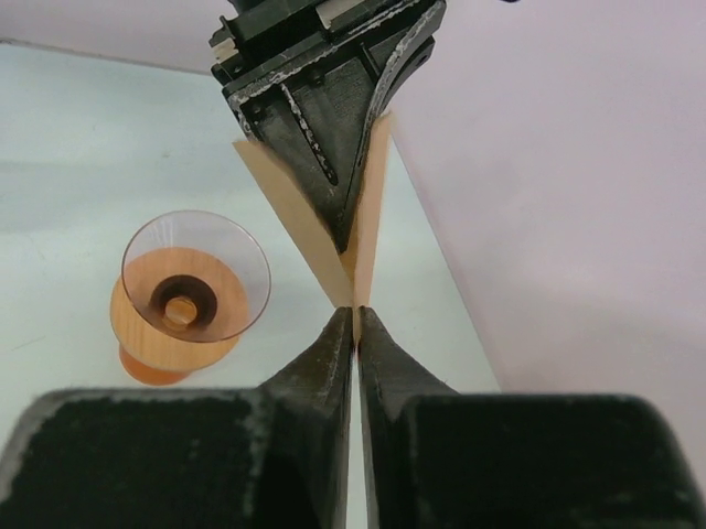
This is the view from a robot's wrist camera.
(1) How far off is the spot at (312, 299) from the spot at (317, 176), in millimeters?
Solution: About 453 mm.
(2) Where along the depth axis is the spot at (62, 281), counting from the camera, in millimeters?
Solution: Roughly 479 mm from the viewpoint.
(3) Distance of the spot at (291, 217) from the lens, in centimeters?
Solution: Estimated at 17.9 cm.
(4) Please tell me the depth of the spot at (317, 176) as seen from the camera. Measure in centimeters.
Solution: The depth is 19.4 cm.
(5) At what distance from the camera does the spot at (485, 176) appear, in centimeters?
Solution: Approximately 74.2 cm.
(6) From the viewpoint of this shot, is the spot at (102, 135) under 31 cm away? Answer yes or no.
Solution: no
